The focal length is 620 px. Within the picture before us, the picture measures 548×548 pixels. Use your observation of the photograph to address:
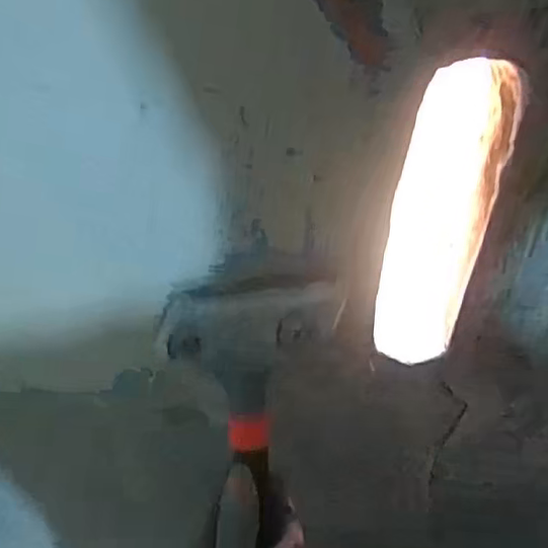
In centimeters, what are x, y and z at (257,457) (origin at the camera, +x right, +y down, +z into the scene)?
(-0.8, 9.8, 32.0)

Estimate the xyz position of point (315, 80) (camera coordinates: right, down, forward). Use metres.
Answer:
(0.016, -0.071, 0.234)

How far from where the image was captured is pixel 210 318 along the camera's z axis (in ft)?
1.04

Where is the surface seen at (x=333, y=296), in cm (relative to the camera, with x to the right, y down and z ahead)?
(3.0, 1.2, 29.7)

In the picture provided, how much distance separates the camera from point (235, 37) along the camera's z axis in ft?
0.76

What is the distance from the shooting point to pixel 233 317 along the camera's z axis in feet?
1.02

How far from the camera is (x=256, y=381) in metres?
0.31

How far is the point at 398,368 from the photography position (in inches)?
13.81

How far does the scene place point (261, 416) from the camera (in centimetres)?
32.0

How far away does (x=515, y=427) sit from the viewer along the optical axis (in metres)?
0.38

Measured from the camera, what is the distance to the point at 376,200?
0.874ft

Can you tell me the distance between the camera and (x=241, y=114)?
25.0 centimetres
